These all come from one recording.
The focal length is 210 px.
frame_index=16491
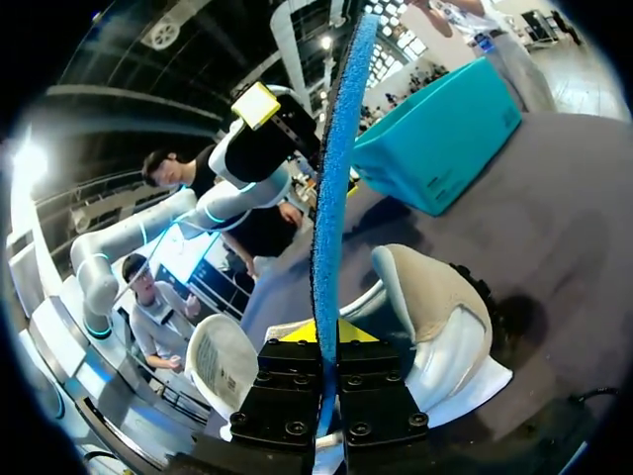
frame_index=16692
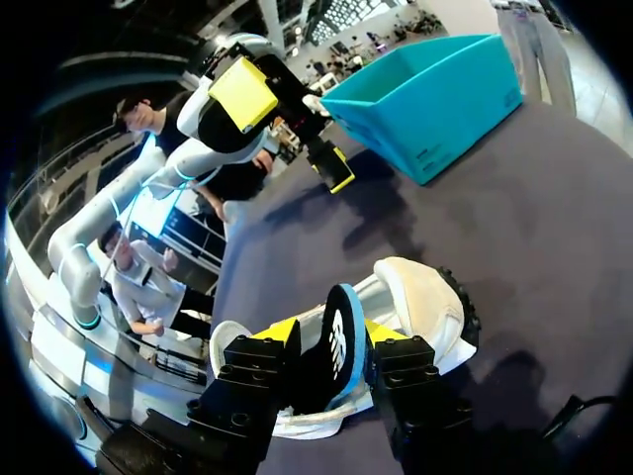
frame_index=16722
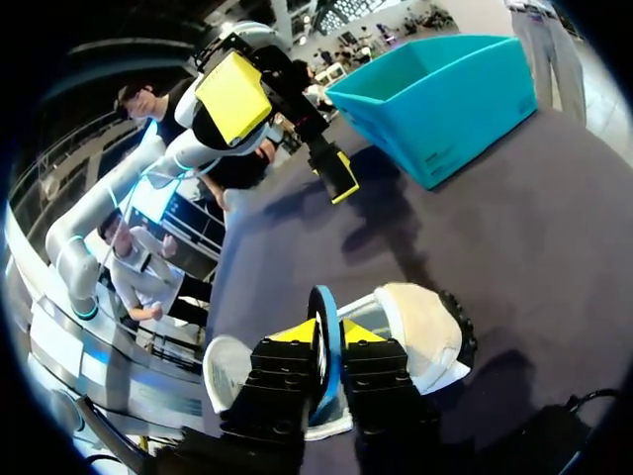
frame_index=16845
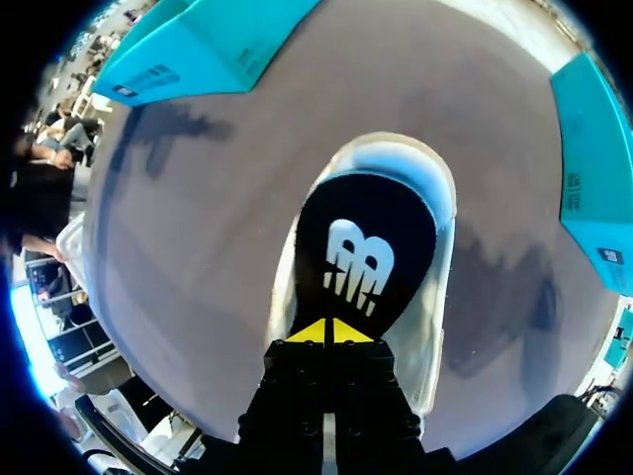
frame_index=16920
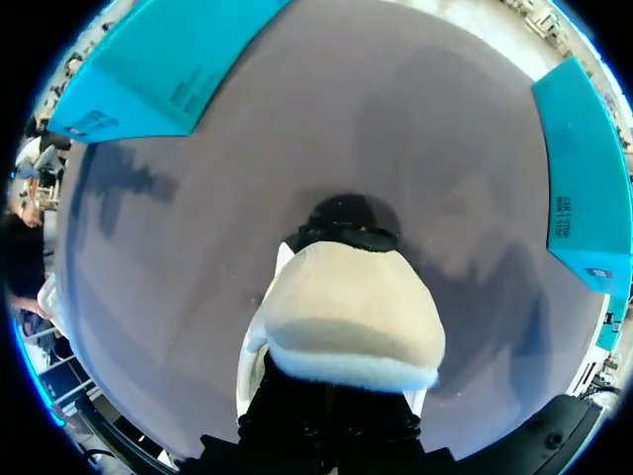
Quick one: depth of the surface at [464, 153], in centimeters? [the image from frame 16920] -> Roughly 14.7 cm
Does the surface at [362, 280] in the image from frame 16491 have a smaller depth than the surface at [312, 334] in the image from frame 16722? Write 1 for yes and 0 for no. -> 0
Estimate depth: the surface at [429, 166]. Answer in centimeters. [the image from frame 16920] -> Roughly 14.8 cm
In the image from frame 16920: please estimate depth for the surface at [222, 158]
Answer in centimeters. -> Roughly 14.8 cm
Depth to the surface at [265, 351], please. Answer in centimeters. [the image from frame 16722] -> Roughly 7.7 cm
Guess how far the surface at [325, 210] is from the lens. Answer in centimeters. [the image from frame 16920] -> Roughly 14.9 cm
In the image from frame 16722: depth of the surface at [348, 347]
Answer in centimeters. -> Roughly 8.3 cm
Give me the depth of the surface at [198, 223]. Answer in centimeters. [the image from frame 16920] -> Roughly 14.9 cm
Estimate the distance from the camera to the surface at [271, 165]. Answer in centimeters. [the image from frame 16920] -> Roughly 14.8 cm
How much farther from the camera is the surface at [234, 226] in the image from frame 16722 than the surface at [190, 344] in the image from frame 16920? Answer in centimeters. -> 63.3 cm
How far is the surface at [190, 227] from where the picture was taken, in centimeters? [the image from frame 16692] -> Roughly 255.7 cm
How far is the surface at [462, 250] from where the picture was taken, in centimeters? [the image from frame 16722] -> Roughly 19.0 cm
